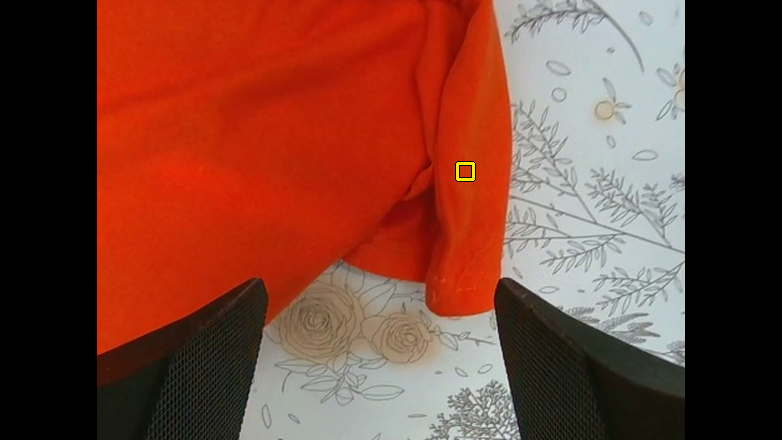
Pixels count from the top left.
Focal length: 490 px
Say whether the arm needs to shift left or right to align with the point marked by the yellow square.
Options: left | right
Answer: right
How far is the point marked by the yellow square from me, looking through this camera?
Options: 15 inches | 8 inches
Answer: 8 inches
